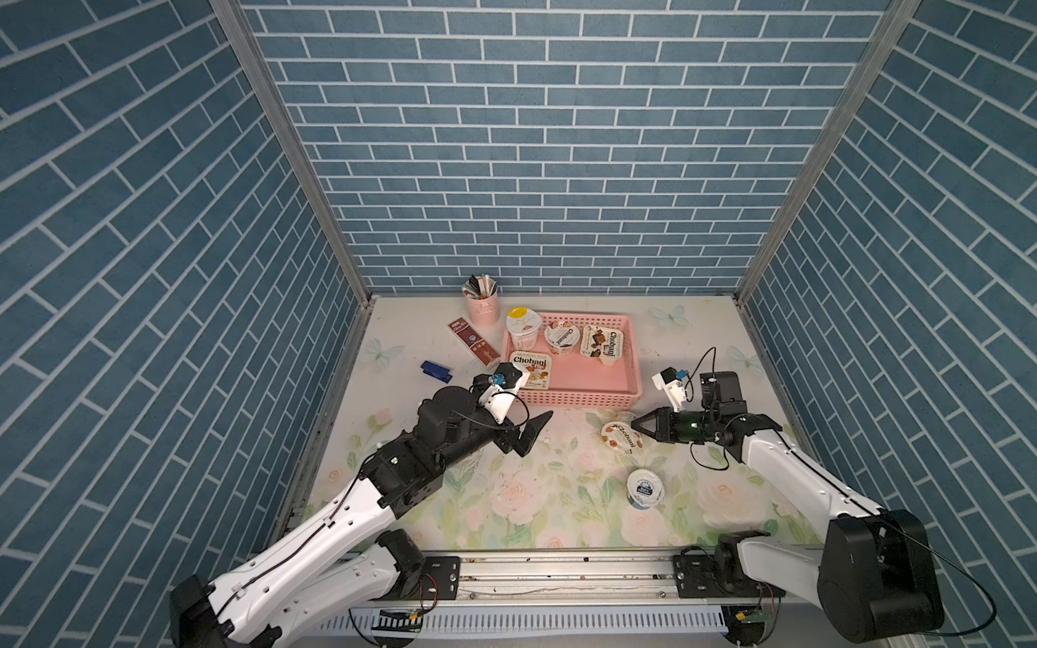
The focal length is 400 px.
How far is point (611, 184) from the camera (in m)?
0.988
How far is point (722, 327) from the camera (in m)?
1.177
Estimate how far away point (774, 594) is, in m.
0.734
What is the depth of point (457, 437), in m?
0.532
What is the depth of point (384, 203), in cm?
102.5
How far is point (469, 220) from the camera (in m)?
1.066
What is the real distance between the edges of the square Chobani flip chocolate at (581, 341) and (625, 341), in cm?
11.7
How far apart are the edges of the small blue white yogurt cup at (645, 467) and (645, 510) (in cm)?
8.0
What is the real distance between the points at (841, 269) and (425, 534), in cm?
104.9
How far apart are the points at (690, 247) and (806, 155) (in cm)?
32.8
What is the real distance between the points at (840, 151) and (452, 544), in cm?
118.3
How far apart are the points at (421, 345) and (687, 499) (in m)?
0.766
